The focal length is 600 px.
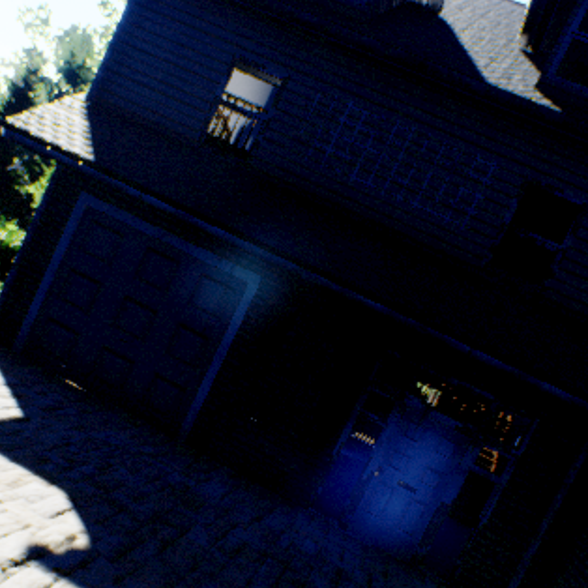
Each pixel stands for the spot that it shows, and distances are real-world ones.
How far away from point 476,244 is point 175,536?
19.7ft

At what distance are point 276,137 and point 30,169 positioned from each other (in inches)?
2004

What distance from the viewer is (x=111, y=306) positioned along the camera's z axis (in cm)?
1023

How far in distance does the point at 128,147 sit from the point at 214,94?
5.54 feet

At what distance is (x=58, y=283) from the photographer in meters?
10.5

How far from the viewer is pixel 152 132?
10.3 metres

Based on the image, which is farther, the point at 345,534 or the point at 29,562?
the point at 345,534

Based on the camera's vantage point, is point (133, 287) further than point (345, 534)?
Yes

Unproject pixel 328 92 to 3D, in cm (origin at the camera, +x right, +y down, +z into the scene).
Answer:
(55, -310, 990)

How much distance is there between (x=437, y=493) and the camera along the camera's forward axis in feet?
29.1

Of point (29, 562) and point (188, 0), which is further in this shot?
point (188, 0)

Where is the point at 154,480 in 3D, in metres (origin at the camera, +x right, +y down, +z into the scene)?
(-1.80, 2.42, 7.52)

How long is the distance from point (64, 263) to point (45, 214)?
89 cm

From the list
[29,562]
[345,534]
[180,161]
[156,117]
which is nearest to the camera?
[29,562]

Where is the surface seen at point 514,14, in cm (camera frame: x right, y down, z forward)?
(475, -594, 1369)

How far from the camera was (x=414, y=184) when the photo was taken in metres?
9.45

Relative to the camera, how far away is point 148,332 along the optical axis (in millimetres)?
10043

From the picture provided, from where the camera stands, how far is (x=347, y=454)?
15315 mm

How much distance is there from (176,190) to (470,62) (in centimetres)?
499

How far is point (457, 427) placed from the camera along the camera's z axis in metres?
8.82

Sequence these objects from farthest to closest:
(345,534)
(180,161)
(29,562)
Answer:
(180,161) > (345,534) > (29,562)

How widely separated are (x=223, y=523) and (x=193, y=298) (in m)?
4.00

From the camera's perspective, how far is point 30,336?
10.4 metres
